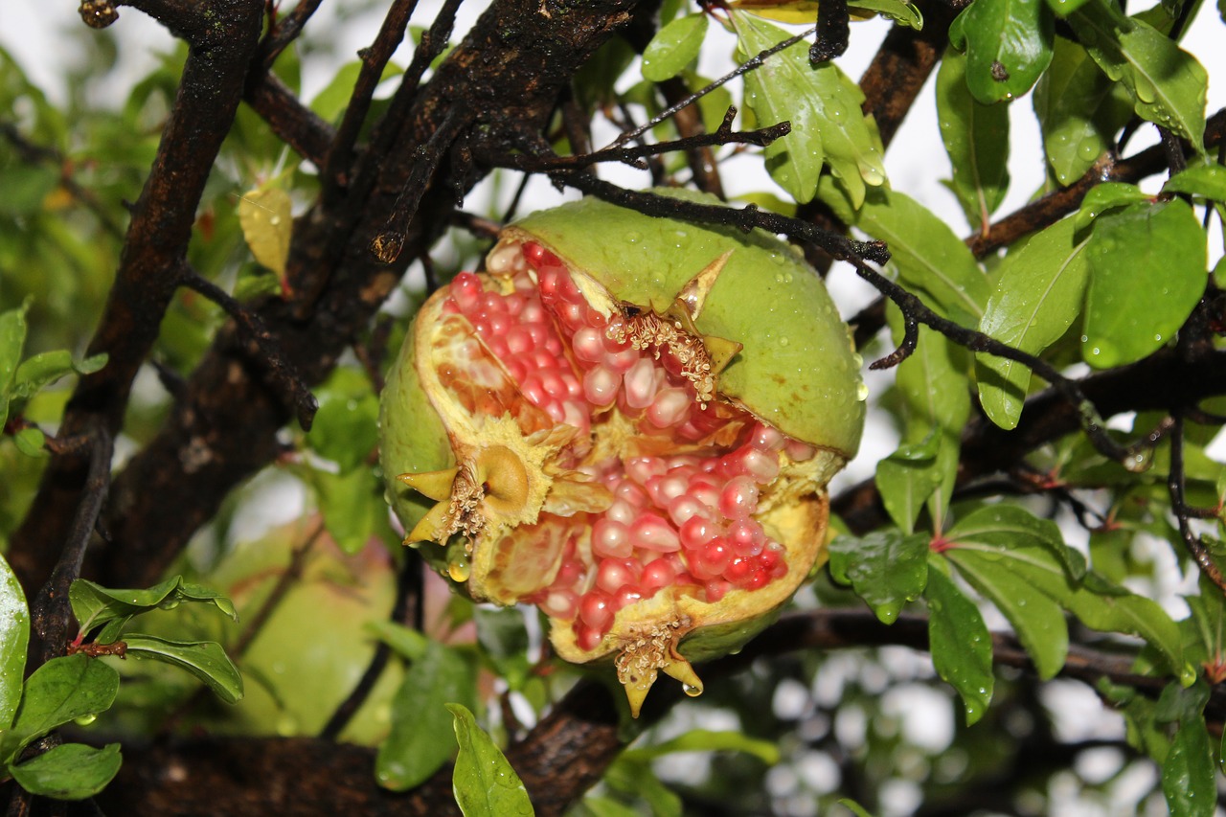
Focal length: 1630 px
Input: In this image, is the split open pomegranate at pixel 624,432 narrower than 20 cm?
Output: yes
